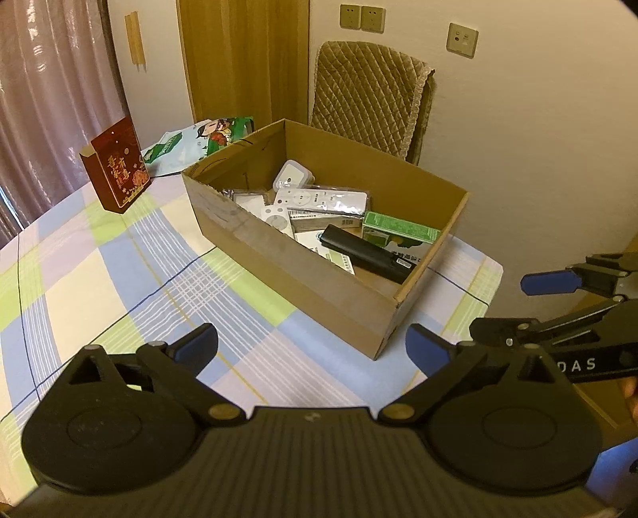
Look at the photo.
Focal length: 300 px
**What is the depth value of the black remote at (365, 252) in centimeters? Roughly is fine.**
41

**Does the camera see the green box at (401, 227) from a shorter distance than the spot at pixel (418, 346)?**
No.

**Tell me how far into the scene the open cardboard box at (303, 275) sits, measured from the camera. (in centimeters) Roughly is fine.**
31

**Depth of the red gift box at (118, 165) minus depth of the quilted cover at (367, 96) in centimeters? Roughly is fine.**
-38

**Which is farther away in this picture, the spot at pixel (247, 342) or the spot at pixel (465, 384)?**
spot at pixel (247, 342)

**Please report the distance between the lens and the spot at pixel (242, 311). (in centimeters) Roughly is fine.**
38

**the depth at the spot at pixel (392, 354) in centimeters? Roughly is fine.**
34

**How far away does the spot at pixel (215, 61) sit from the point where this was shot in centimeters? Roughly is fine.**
70

